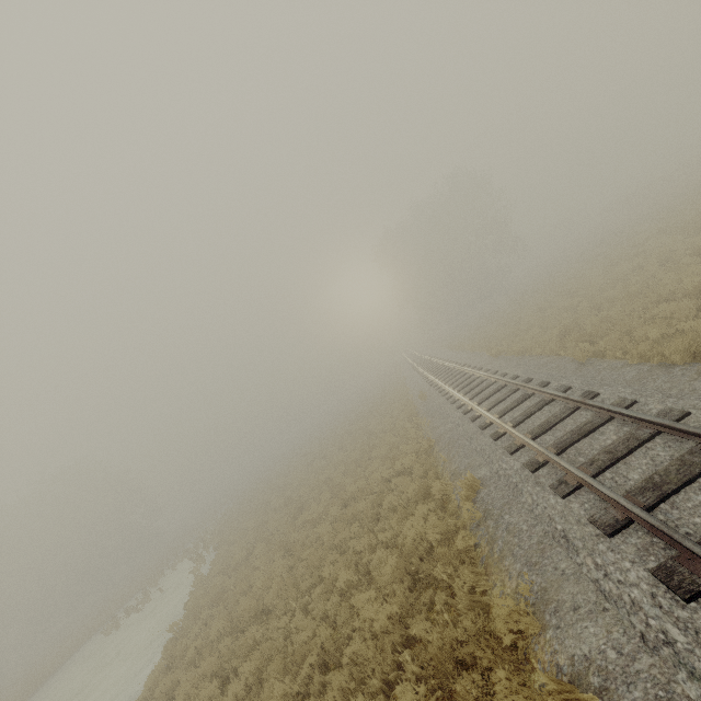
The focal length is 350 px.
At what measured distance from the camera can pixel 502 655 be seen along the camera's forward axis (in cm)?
461

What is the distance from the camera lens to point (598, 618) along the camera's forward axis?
13.5 ft

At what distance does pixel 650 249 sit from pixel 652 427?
1718 cm

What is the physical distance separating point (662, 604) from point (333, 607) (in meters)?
6.35

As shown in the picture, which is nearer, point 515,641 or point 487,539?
point 515,641

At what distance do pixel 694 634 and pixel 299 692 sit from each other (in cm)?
692

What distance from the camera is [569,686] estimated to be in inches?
148

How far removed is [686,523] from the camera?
14.0ft

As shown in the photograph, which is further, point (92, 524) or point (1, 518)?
point (92, 524)

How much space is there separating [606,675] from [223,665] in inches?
379

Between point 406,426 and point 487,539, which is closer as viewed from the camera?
point 487,539

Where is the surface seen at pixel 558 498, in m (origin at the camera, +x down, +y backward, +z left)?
(2.57, -6.07, -3.60)

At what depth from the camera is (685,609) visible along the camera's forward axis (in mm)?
3514

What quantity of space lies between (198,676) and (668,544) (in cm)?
1141

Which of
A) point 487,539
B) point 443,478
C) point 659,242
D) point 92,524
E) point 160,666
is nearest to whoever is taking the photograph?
point 487,539

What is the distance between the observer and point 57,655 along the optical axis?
28.0 meters

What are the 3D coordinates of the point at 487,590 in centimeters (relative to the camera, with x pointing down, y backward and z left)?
(414, -603, -237)

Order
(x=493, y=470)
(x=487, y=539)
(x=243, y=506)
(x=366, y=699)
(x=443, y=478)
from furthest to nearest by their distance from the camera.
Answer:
(x=243, y=506), (x=443, y=478), (x=493, y=470), (x=487, y=539), (x=366, y=699)

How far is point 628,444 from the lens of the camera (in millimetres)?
6035
